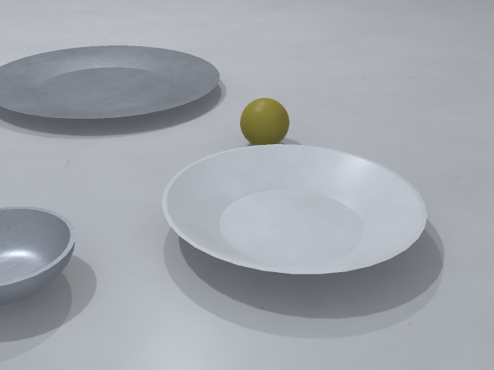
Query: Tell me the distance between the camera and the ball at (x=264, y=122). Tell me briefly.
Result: 51.3 cm or so.
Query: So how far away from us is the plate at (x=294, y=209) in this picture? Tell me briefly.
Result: I'd estimate 43.7 cm.
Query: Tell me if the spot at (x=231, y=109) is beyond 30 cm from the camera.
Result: Yes.
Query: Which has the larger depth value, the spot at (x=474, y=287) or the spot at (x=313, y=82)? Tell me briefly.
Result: The spot at (x=313, y=82) is farther.
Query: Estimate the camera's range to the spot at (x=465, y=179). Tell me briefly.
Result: Maybe 49.2 cm.
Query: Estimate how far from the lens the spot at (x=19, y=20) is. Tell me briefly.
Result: That's 94.2 cm.
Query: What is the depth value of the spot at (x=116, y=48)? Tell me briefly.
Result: 75.8 cm or so.
